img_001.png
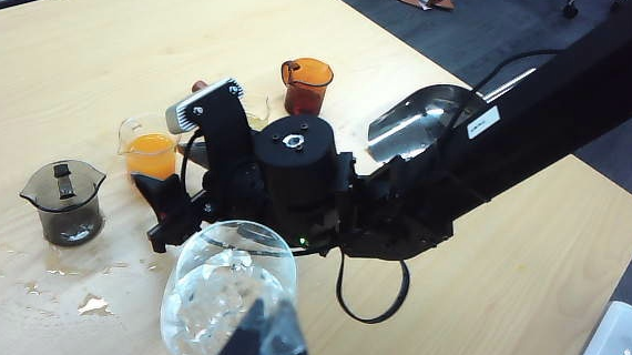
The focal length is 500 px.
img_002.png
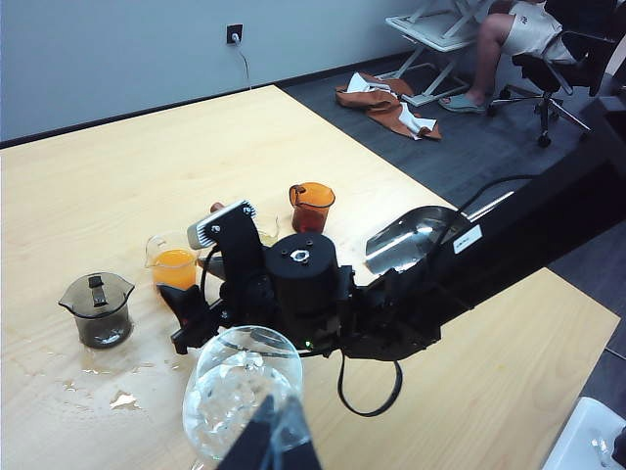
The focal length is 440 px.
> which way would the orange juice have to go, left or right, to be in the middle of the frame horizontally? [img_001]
right
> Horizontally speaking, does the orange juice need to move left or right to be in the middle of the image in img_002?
right
